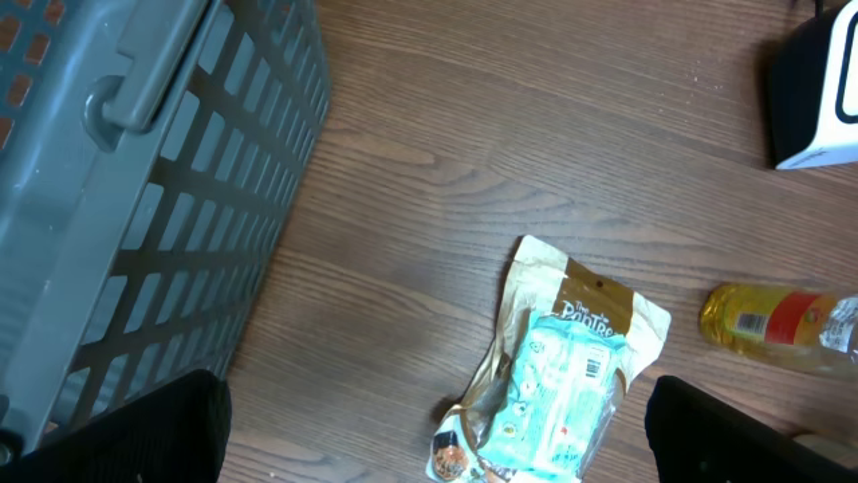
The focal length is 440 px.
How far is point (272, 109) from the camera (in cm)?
25.7
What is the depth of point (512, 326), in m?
0.369
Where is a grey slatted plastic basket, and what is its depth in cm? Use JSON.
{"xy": [165, 93], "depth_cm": 14.0}
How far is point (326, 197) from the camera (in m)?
0.397
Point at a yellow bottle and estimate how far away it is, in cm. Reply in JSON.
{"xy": [784, 326], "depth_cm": 31.1}
